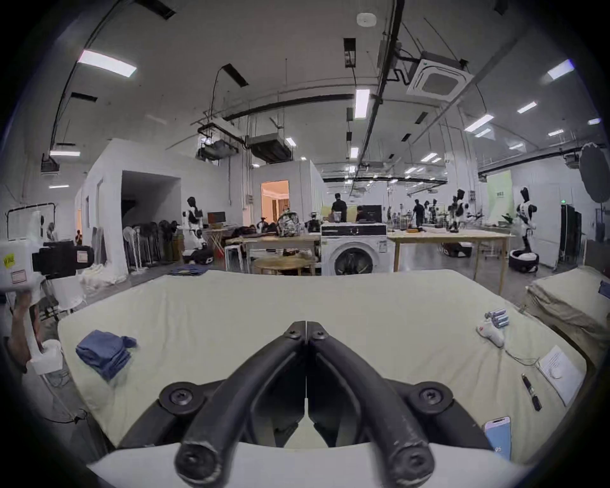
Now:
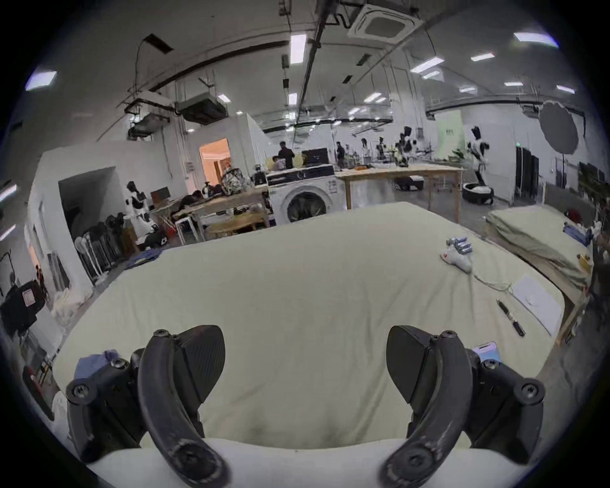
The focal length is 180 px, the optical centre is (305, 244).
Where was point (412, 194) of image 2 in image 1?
[459, 261]
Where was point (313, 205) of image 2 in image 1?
[361, 262]
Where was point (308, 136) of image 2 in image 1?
[365, 191]
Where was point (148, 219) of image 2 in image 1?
[199, 236]
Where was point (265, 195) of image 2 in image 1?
[316, 244]
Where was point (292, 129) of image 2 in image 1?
[350, 182]
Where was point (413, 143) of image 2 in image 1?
[465, 207]
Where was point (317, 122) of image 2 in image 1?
[375, 178]
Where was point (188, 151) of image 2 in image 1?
[251, 184]
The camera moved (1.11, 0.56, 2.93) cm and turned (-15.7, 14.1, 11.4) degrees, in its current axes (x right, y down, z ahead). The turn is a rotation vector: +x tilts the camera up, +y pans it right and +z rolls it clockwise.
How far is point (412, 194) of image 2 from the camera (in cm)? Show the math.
Match in image 1: (459, 261)
Lens distortion: too large to triangulate
Estimated depth ~ 371.6 cm
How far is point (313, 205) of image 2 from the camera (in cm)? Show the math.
Match in image 1: (361, 262)
Lens distortion: small
Corrected for the turn = (361, 262) rotated by (15.7, -14.1, -11.4) degrees = (313, 206)
Shift in y = 206 - 205 = 1 px, too small to triangulate
Estimated depth ~ 160.1 cm
